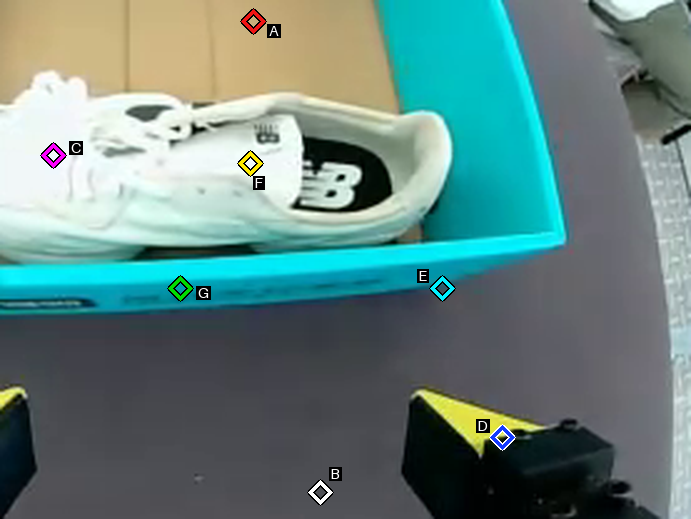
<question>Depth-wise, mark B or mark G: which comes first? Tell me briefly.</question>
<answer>That would be mark G.</answer>
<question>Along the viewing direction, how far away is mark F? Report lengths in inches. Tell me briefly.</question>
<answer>About 9.6in from the camera.</answer>
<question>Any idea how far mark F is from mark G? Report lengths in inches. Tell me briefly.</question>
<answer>Roughly 2.8in.</answer>
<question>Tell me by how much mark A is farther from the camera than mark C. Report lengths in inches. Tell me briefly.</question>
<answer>About 5.6in further away.</answer>
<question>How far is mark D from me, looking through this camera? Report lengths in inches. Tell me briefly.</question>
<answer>Around 3.6in.</answer>
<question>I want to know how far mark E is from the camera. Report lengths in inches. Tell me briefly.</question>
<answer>Approximately 15.5in.</answer>
